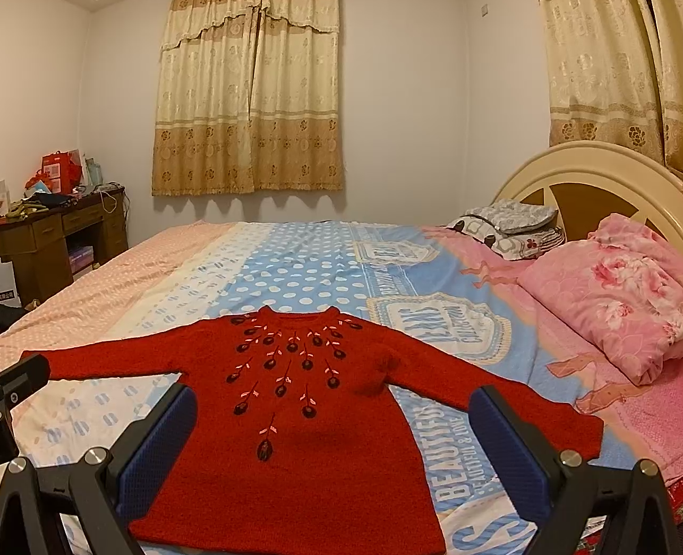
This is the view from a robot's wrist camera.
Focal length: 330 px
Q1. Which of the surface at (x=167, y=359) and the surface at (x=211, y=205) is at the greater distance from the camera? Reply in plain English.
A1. The surface at (x=211, y=205) sits farther back.

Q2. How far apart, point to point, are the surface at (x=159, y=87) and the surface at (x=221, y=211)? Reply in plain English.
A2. My estimate is 1.19 m.

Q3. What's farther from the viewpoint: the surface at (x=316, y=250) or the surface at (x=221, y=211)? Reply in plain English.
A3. The surface at (x=221, y=211), I'd say.

